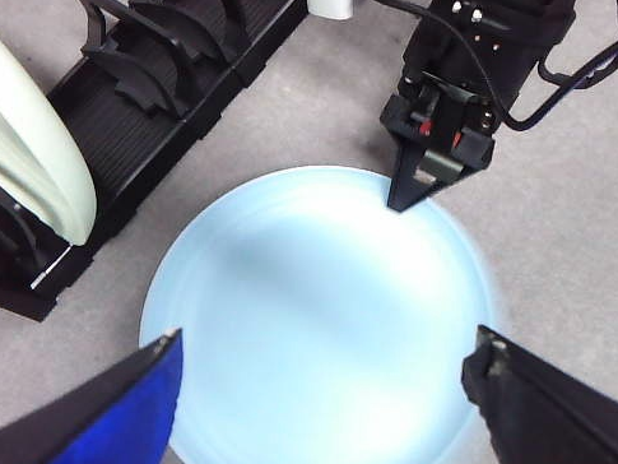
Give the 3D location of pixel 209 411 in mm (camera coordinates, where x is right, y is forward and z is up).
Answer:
(-60, 356, -109)

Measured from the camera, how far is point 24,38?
498 mm

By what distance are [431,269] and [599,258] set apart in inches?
3.95

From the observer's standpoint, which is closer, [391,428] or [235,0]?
[391,428]

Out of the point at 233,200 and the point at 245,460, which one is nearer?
the point at 245,460

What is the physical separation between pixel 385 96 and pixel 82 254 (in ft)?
0.779

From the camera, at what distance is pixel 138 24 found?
0.379 metres

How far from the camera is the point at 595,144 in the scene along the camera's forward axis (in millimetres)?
370

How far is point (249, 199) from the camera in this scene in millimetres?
386

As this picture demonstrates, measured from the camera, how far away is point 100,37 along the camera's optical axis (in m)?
0.432

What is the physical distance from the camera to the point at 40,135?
0.276 metres

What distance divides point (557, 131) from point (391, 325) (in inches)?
6.67

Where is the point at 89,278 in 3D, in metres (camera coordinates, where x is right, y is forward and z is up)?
(-0.151, 0.406, -0.032)

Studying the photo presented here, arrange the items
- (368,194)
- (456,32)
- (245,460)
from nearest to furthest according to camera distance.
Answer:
1. (456,32)
2. (245,460)
3. (368,194)

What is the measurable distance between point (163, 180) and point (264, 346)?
0.480 ft

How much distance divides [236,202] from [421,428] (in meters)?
0.182

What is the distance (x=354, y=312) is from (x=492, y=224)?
0.104m

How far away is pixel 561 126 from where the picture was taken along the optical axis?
0.378 metres

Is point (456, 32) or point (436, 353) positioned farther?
point (436, 353)

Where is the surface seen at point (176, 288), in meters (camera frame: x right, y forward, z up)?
(-0.085, 0.374, -0.036)

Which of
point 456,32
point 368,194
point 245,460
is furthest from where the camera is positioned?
point 368,194

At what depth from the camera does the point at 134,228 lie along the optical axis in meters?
0.414

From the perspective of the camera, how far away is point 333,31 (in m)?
0.441
